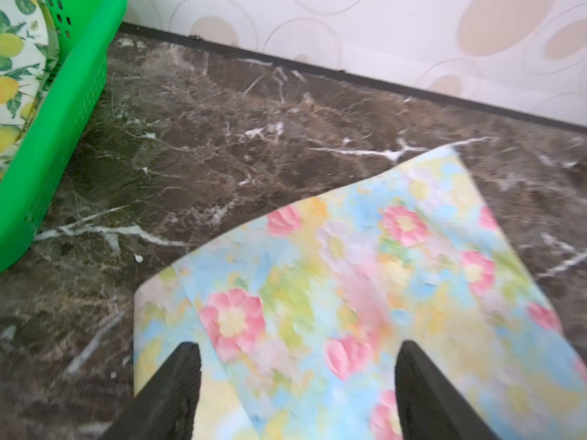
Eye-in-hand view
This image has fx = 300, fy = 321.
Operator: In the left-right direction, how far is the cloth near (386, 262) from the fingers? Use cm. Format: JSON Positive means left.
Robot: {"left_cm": -8.5}
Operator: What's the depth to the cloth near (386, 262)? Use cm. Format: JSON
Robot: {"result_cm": 28.7}
